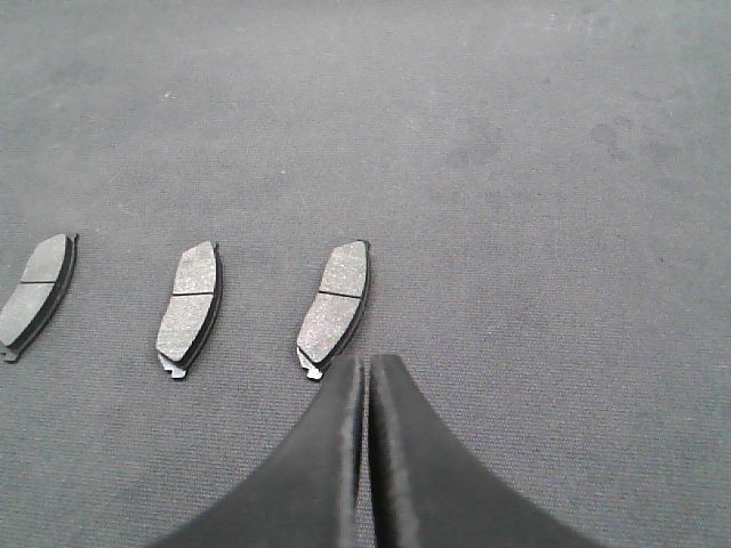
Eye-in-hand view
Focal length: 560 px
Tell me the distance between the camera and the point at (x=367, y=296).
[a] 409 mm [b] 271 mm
a
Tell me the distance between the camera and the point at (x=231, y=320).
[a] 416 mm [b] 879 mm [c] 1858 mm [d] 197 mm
a
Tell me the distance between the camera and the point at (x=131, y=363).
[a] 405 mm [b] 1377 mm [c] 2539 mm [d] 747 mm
a
